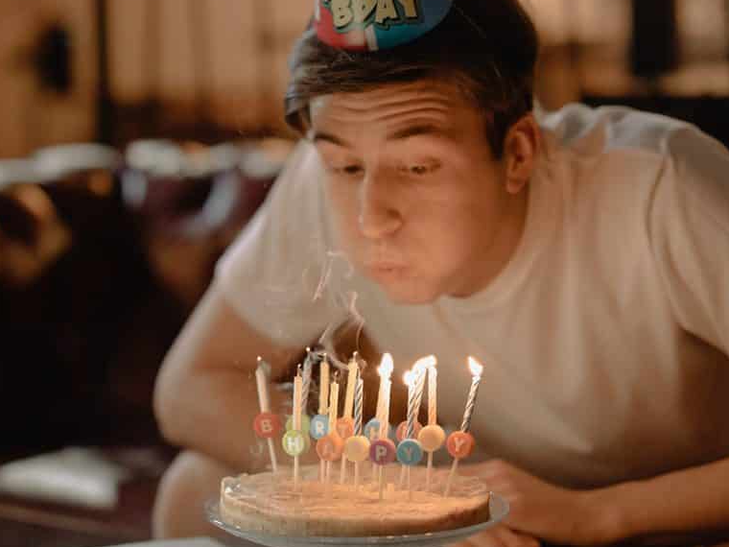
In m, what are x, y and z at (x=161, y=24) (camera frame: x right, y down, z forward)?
(-0.81, -0.99, 5.77)

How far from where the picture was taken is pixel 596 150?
1.70m

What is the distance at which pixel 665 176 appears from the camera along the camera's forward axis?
5.24 feet

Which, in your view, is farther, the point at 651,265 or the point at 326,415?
the point at 651,265

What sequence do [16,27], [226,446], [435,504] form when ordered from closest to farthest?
1. [435,504]
2. [226,446]
3. [16,27]

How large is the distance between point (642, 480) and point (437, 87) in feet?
1.68

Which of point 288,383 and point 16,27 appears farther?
point 16,27

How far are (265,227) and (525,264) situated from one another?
37 cm

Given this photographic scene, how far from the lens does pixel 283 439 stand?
1.30 m

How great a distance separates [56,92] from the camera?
574cm

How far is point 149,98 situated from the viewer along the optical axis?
5.75 metres

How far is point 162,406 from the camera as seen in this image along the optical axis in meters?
1.87

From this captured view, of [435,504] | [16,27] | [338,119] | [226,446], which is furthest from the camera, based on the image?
[16,27]

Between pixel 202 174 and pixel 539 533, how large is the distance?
1.55 m

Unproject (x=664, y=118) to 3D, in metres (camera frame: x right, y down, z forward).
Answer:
(0.36, -0.18, 1.71)

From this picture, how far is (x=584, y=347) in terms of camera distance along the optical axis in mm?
1703

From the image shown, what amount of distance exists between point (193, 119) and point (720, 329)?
14.3ft

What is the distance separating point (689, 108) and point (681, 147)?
121cm

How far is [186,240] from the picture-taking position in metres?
2.75

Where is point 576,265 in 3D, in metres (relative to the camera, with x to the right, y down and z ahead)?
(0.25, -0.01, 1.70)

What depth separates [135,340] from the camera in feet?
9.10

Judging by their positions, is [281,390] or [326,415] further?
[281,390]

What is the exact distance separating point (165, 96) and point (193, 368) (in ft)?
13.6
